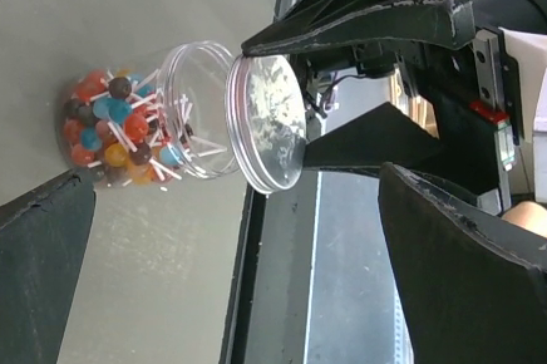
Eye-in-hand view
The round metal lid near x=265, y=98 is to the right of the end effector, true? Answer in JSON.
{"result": true}
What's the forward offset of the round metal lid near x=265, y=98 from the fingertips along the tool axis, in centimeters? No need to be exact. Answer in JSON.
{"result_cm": 11}
